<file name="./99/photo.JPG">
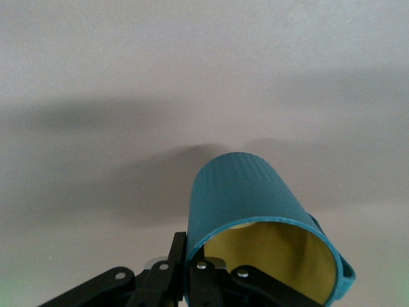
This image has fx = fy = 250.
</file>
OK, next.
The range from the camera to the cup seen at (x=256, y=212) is 0.12 meters.
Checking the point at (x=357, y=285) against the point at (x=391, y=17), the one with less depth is the point at (x=391, y=17).
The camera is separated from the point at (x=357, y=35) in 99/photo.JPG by 0.23 meters.
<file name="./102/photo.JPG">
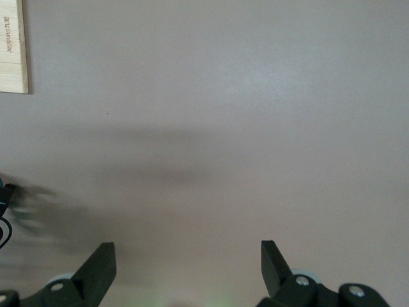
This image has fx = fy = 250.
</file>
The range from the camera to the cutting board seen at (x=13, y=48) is 0.53 meters.
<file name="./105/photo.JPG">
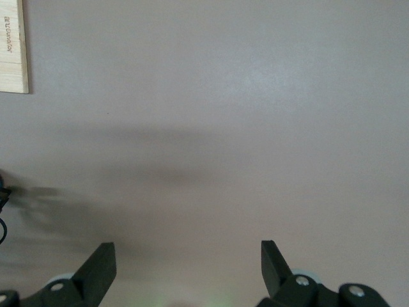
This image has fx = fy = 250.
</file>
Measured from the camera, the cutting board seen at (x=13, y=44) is 0.53 meters away.
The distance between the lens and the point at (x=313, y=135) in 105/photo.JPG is 0.55 meters.
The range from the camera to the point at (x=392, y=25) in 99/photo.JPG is 0.22 meters.
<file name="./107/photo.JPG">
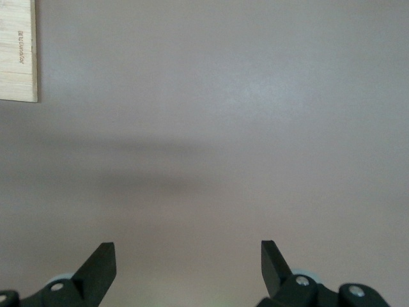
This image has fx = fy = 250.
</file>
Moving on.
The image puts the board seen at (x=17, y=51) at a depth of 0.56 meters.
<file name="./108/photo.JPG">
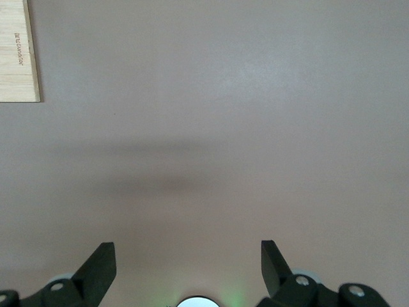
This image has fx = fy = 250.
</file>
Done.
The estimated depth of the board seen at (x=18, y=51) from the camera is 0.58 meters.
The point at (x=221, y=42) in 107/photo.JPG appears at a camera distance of 0.55 meters.
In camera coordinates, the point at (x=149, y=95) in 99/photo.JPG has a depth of 0.25 meters.
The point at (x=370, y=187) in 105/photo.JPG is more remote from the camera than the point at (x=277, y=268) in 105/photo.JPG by 0.45 meters.
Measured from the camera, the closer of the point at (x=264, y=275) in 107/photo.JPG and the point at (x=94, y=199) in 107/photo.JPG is the point at (x=264, y=275) in 107/photo.JPG.
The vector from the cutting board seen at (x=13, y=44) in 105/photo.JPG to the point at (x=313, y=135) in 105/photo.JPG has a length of 0.69 meters.
